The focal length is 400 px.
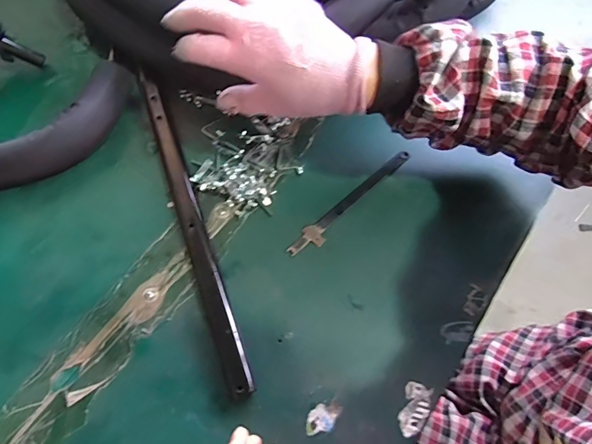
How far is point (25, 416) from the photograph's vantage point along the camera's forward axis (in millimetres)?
331

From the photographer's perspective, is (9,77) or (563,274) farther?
(563,274)

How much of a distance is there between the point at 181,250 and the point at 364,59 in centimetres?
24.4

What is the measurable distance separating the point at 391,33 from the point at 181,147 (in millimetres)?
250

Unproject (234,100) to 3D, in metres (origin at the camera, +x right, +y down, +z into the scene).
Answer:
(-0.054, -0.106, 0.346)

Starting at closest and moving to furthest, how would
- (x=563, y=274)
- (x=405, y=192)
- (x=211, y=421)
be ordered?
(x=211, y=421) → (x=405, y=192) → (x=563, y=274)

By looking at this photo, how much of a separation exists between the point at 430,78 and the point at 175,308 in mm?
295

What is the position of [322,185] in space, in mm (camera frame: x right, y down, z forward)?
(28, -40, 433)

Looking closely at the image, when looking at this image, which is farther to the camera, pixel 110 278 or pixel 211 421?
pixel 110 278

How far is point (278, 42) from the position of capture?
30.1 centimetres

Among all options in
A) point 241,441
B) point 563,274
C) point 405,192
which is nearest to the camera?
point 241,441

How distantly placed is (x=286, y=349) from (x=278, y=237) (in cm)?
10.8

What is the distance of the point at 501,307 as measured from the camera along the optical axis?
1.113m

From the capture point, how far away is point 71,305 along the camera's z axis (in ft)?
1.224

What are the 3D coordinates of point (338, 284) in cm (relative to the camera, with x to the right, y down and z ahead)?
(4.1, 6.1, 38.7)

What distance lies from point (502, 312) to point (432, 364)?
2.871ft

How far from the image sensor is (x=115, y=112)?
434 mm

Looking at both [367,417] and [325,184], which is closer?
[367,417]

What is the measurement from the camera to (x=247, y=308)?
0.375 metres

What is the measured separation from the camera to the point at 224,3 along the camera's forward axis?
0.304 meters

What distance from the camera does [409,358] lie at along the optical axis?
36.4cm

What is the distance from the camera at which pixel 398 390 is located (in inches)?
13.84

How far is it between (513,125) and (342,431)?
0.294m
